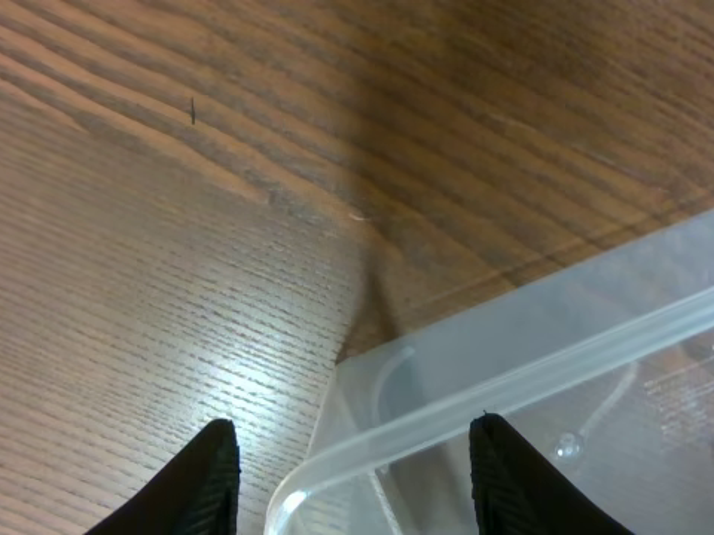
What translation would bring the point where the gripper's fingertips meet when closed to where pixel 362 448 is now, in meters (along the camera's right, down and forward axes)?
(-0.001, 0.047, 0.122)

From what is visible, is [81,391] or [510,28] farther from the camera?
[81,391]

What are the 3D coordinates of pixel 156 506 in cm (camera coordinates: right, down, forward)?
(-2.6, 3.1, 6.4)

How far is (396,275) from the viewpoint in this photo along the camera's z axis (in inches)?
7.97

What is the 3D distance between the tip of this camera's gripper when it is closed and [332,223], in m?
0.116

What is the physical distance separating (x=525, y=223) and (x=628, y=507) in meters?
0.147

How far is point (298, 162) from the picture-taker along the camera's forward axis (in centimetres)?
19.4

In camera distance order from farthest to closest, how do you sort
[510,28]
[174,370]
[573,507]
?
[174,370], [510,28], [573,507]

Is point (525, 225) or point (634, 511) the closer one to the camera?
point (525, 225)

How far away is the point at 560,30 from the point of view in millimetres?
187

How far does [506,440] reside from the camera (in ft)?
0.251

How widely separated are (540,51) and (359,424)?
0.570ft

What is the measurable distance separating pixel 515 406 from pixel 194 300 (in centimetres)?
14.7

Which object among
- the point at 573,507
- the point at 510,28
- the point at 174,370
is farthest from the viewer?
the point at 174,370

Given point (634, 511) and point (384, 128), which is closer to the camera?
point (384, 128)

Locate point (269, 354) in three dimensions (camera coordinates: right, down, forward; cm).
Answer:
(-3.7, 3.7, 20.7)

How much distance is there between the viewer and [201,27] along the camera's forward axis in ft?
0.609

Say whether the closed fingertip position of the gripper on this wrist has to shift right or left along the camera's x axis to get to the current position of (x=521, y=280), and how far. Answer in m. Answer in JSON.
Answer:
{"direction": "right", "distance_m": 0.067}

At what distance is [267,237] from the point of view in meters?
0.199

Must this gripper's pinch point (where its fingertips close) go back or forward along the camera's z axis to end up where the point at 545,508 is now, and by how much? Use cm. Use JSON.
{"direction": "back", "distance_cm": 3.6}

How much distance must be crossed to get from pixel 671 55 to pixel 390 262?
142mm

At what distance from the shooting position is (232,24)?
7.31 inches

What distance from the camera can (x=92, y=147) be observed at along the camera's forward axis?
192 mm

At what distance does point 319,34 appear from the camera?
18.7cm

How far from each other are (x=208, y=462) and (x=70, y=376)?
0.162 m

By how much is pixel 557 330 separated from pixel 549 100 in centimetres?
9.7

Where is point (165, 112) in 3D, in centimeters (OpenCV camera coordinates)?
(-7.4, -6.0, 19.0)
